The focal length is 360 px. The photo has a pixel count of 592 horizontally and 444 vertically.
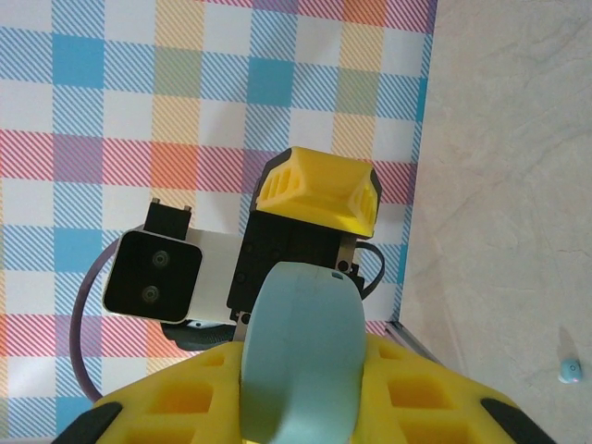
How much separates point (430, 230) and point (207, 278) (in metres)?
0.54

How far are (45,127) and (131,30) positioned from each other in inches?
9.40

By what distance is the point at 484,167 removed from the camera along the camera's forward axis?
51.0cm

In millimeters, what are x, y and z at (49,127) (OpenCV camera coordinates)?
(-447, -178, 664)

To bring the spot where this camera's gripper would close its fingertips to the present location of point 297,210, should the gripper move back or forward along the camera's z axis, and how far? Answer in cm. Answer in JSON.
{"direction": "forward", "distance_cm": 5.5}

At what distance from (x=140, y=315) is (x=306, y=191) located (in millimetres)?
108

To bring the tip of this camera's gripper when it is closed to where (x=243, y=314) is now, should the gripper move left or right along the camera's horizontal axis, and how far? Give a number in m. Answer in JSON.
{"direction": "left", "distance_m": 0.027}

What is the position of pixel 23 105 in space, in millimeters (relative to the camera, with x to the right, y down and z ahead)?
(-488, -214, 654)

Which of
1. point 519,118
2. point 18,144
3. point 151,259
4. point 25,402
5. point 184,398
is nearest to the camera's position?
point 184,398

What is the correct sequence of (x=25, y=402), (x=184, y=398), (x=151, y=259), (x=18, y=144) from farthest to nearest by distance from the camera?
(x=25, y=402) > (x=18, y=144) > (x=151, y=259) > (x=184, y=398)

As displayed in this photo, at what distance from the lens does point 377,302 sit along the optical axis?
79.7 cm

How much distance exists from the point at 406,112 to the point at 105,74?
0.59 metres

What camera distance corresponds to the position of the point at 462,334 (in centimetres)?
53.7

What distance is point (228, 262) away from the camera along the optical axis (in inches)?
8.00

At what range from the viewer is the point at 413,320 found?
2.265 feet

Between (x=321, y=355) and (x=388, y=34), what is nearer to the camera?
(x=321, y=355)

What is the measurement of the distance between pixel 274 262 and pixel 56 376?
772 millimetres

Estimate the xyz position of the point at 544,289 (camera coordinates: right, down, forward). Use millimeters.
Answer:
(281, 73, 400)

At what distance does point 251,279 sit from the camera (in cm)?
19.0

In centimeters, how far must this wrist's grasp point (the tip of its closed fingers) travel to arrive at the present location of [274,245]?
10.2

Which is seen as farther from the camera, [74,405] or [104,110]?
[74,405]

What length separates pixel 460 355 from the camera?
541 millimetres

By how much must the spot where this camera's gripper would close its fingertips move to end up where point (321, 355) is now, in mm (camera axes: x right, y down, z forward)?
(5, -7, -17)

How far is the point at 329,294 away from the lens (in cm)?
8.5

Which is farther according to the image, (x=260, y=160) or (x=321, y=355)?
(x=260, y=160)

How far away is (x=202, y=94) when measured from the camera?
0.69 m

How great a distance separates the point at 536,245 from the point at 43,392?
910 mm
